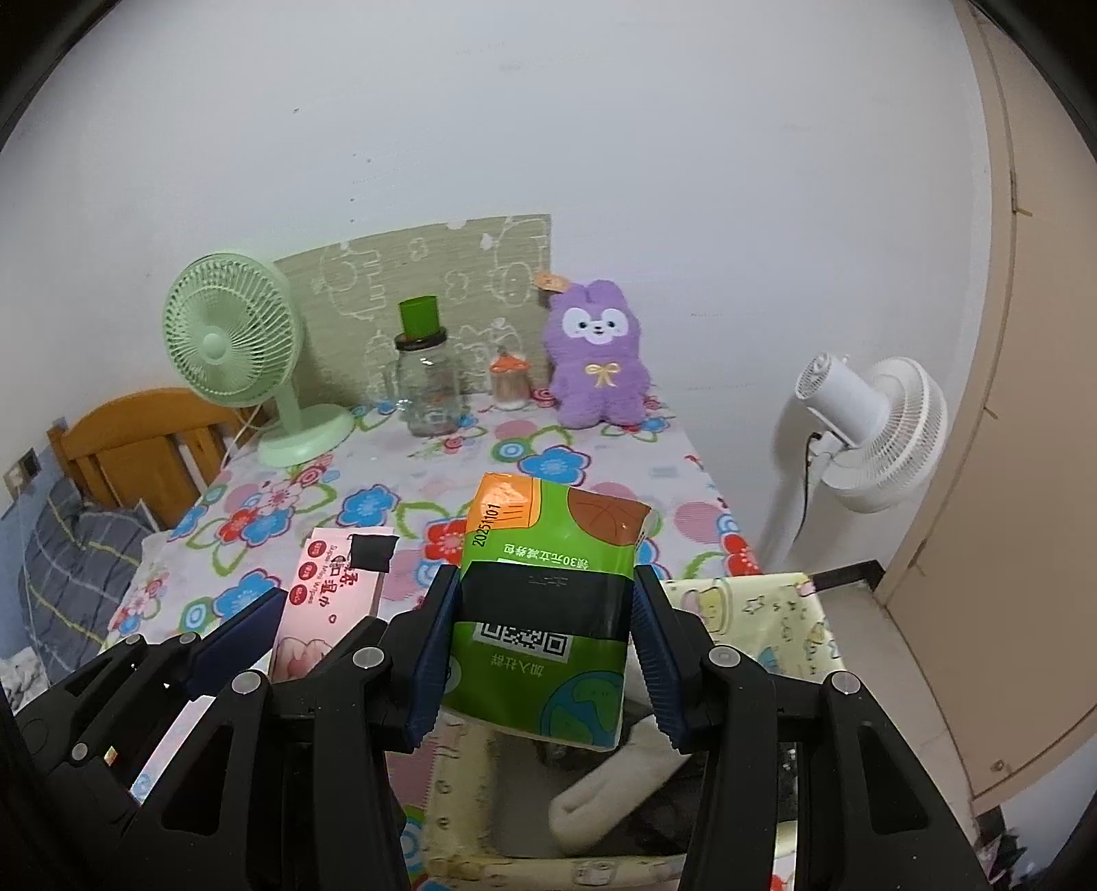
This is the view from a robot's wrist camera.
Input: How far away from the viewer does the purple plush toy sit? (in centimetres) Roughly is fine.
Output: 54 cm
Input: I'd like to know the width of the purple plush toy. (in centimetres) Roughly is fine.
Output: 12 cm
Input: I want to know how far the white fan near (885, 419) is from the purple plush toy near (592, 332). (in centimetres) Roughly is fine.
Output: 50 cm
